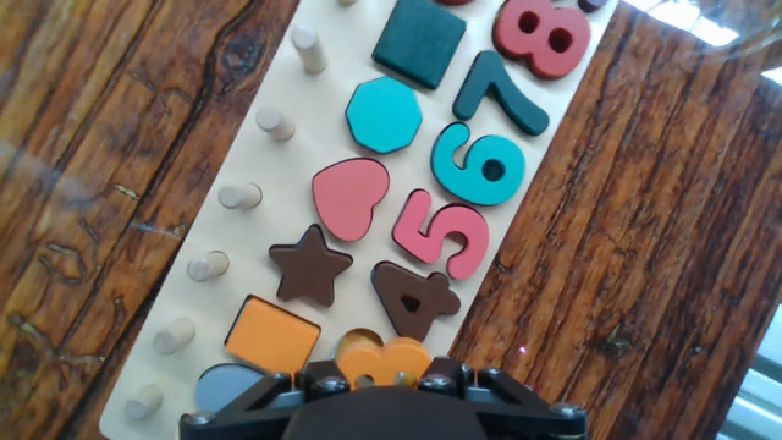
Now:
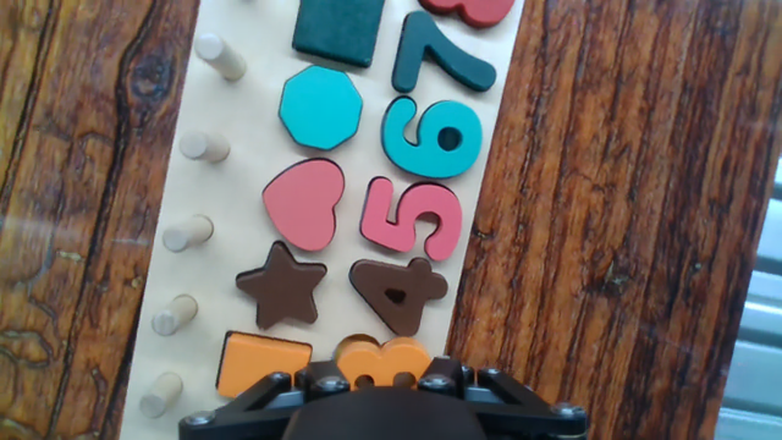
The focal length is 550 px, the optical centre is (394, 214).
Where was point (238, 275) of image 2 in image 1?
[272, 246]
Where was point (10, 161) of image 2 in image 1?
[99, 96]
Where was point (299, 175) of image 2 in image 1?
[350, 170]
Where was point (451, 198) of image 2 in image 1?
[482, 225]
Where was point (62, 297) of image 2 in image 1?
[109, 226]
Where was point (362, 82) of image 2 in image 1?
[426, 101]
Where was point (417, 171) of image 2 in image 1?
[456, 192]
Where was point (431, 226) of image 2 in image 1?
[458, 246]
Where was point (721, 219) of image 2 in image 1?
[730, 310]
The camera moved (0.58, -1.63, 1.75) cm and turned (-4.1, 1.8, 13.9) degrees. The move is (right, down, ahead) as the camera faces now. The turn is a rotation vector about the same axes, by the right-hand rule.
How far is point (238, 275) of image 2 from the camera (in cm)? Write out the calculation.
Same point in image 1: (272, 246)
Lens distortion: small
Corrected for the turn = (272, 246) rotated by (4.1, -1.8, -13.9) degrees = (261, 238)
Disparity in y = 238 - 275 = -37 px
Pixels from centre = 238 - 214 = 24 px
Depth = (focal length * move down - pixels from centre * move ahead) / disparity = (550 * (-1.63) - 24 * 1.75) / (-37) = (-896.5 - 42) / (-37) = -938.5 / (-37) = 25.4 cm
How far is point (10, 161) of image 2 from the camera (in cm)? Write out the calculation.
Same point in image 1: (99, 96)
Lens distortion: small
Corrected for the turn = (99, 96) rotated by (4.1, -1.8, -13.9) degrees = (47, 131)
Disparity in x = 47 - 10 = 37 px
Pixels from centre = 47 - 394 = -347 px
Depth = (focal length * move right - pixels from centre * move ahead) / disparity = (550 * 0.58 - (-347) * 1.75) / 37 = (319 - (-607.25)) / 37 = 926.25 / 37 = 25.0 cm
